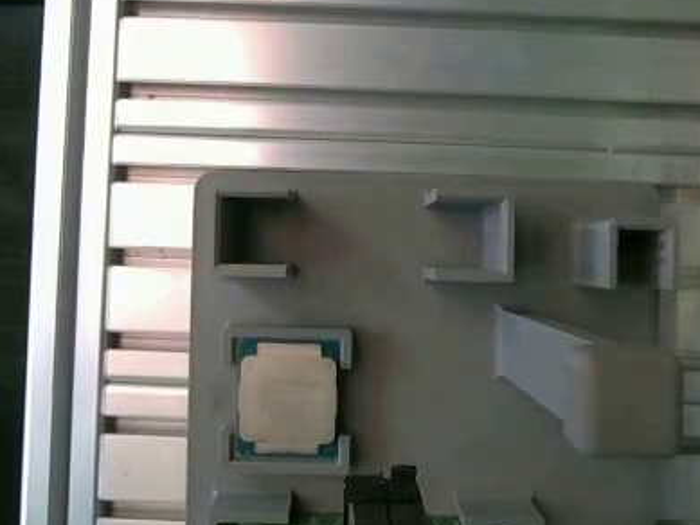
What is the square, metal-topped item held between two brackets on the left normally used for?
It is a computer processor, used to carry out a computer's calculations.
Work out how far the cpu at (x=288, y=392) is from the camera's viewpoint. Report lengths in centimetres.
31.9 centimeters
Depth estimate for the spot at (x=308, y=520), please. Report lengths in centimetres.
33.0 centimeters
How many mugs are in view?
None
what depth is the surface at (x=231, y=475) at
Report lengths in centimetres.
33.4 centimeters
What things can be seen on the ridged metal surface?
A grey plate with raised holders, and a computer processor
